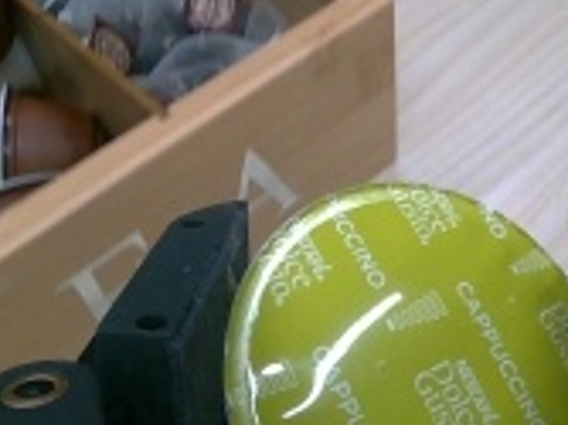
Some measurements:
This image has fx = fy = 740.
- How far does the camera sit from the wooden tea box located at 205,181 (millimeters)?
- It's 218 mm away.
- Hey, which is nearer the camera, the spot at 246,144 or the spot at 39,212?
- Pretty sure it's the spot at 39,212.
- How far away from the viewer does the spot at 297,236 sit (millimeters)?
- Depth: 84 mm.
